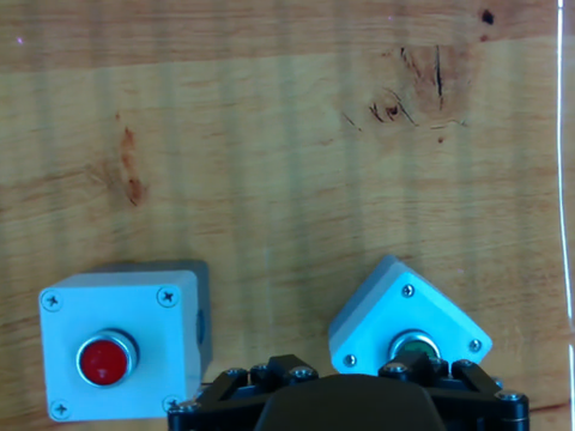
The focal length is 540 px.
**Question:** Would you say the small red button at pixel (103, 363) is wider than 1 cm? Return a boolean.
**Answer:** True

